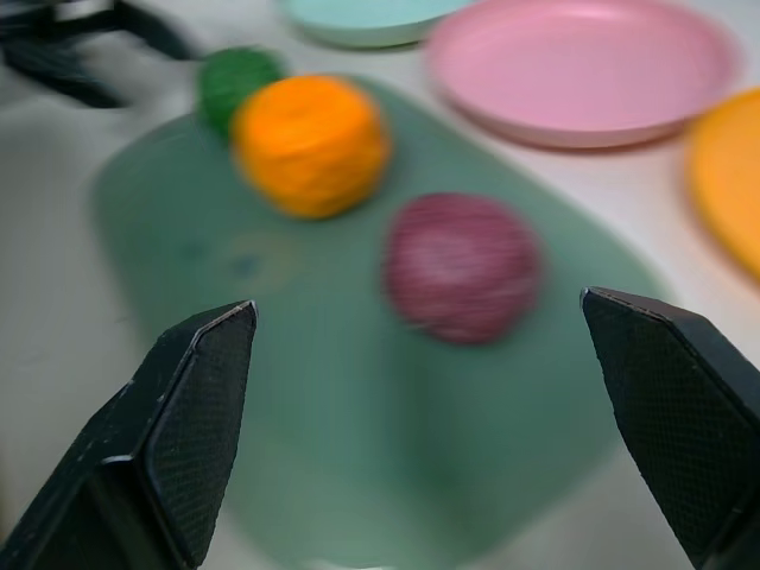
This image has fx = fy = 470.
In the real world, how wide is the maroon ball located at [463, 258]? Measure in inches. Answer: Looks like 2.3in.
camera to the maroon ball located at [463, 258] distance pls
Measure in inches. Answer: 6.4in or so.
